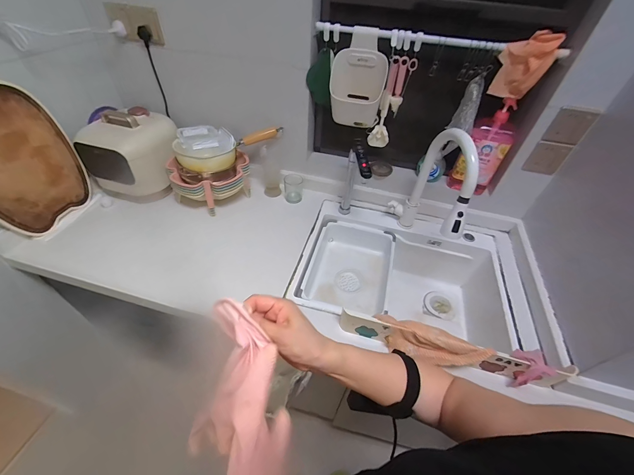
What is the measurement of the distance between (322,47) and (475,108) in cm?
46.6

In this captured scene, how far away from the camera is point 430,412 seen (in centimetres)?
37.3

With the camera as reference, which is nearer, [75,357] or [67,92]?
[67,92]

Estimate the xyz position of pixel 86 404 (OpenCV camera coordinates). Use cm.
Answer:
(-85.1, 61.7, 104.2)

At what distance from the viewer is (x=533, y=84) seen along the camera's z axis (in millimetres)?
761

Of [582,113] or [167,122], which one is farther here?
[167,122]

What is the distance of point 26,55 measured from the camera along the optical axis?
0.738 m

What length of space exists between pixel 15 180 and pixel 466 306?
1.386 metres

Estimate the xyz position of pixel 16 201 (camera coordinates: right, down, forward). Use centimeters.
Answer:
(-80.3, -9.7, 75.6)

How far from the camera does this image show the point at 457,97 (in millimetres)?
817

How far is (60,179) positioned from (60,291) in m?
0.390

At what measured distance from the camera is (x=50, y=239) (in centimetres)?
83.6

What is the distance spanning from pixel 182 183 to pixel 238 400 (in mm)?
805

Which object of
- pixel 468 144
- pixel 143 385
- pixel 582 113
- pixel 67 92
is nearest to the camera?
pixel 468 144

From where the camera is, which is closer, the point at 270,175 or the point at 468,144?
the point at 468,144

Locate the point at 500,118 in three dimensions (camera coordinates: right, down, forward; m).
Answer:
(0.513, -0.333, 0.789)

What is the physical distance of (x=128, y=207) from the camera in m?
0.964

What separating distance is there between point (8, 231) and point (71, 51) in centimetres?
55.9

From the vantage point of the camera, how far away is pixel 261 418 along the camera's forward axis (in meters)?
0.266

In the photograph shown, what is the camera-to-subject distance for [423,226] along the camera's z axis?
99.0cm

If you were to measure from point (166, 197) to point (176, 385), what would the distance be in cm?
81.2

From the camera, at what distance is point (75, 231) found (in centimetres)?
88.4

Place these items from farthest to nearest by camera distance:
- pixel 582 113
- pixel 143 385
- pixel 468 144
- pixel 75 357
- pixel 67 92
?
pixel 143 385 > pixel 75 357 > pixel 67 92 > pixel 582 113 > pixel 468 144
